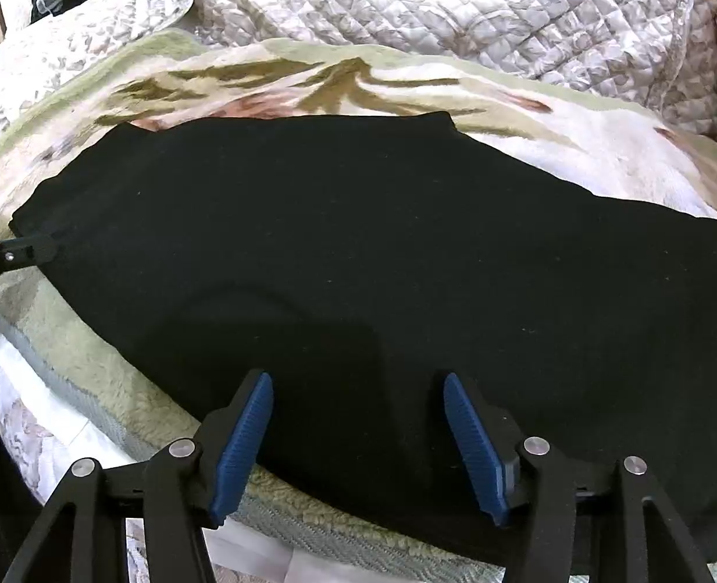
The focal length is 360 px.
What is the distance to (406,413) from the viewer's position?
114 millimetres

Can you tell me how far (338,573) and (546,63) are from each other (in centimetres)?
52.7

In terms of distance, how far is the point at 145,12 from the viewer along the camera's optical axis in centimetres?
38.3

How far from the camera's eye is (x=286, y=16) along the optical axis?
41.3 centimetres

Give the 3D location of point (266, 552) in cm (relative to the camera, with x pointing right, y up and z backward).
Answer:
(-3.2, -9.2, -9.9)

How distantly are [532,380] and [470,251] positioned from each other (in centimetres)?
6.3

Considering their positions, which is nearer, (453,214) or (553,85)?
(453,214)

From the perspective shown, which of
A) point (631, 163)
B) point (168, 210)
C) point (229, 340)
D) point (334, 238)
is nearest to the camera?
point (229, 340)

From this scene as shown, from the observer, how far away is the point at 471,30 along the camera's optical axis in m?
0.348

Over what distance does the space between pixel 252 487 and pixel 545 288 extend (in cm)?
13.8

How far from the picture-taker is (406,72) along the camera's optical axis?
326 mm

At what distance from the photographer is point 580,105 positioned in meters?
0.297

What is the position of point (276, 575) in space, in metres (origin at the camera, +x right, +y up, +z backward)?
(-0.028, -0.099, -0.094)

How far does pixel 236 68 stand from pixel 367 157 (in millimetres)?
290

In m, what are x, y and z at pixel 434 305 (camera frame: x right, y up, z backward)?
(0.030, -0.005, -0.138)

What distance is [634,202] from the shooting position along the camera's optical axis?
0.165 metres

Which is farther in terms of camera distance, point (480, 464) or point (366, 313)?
point (366, 313)

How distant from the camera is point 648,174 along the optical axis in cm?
20.0

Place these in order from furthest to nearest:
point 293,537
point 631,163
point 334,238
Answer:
point 631,163
point 334,238
point 293,537

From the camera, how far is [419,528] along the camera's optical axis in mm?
93

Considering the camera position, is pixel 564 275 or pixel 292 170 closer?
pixel 564 275

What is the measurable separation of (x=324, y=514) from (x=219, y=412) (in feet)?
0.162

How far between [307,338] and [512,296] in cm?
8.4
